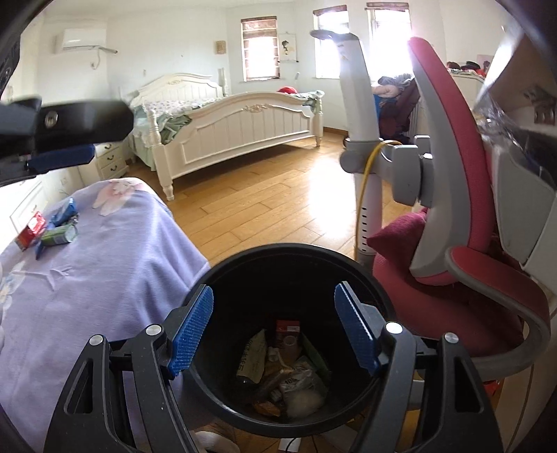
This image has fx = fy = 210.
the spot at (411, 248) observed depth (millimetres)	331
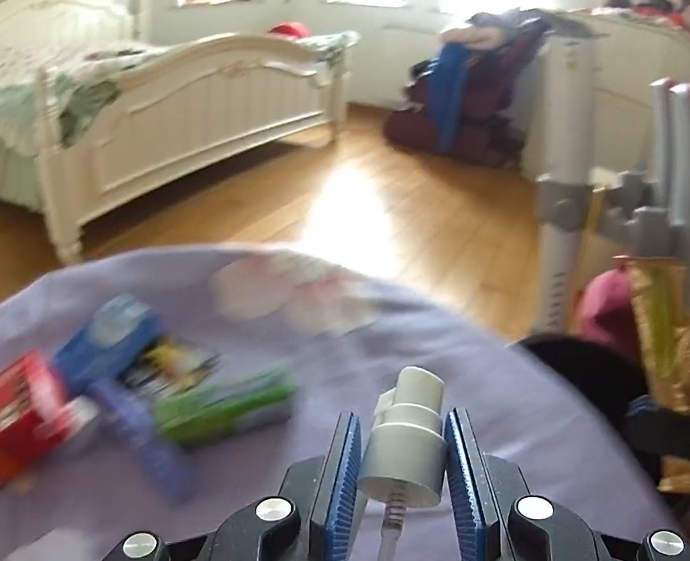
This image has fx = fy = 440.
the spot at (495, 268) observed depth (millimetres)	1498
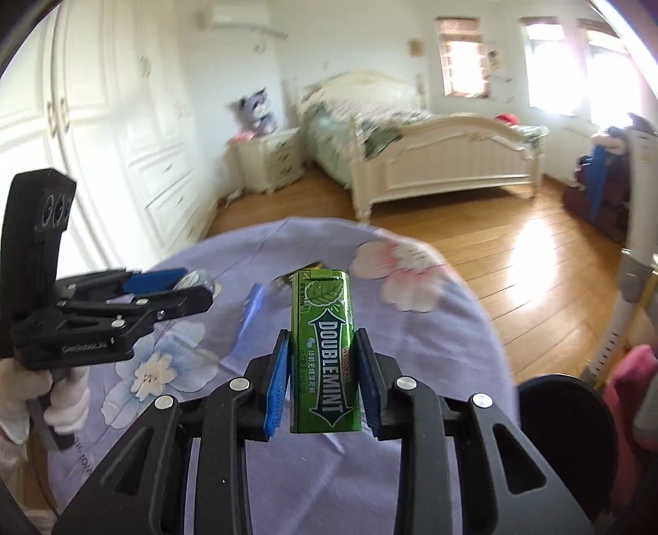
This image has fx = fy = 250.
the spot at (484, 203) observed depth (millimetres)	1637
